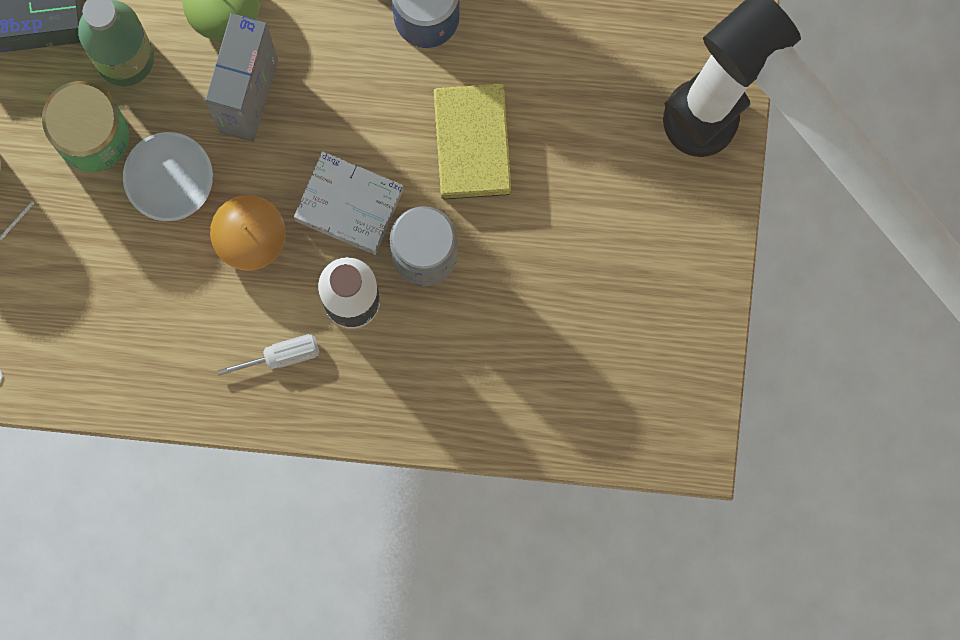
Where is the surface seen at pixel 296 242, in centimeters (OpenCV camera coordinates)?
(-18.3, -7.7, 326.5)

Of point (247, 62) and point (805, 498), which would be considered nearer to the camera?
point (247, 62)

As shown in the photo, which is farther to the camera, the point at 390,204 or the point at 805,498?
the point at 805,498

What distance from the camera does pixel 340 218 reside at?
3.238m

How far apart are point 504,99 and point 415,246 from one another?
208 millimetres

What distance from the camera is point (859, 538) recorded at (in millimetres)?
4108

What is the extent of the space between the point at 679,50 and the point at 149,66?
53.0 cm

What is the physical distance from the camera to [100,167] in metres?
3.247

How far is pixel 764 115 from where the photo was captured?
328.1 cm

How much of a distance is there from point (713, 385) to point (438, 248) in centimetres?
32.6

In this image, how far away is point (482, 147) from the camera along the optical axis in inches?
127.68

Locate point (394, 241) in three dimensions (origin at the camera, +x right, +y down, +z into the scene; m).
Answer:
(-0.082, -0.075, 3.131)

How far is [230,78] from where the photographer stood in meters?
3.089

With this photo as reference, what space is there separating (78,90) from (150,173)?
5.44 inches

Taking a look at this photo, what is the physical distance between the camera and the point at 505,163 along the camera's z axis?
3.241 meters

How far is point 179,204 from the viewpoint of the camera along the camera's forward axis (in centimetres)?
326.4
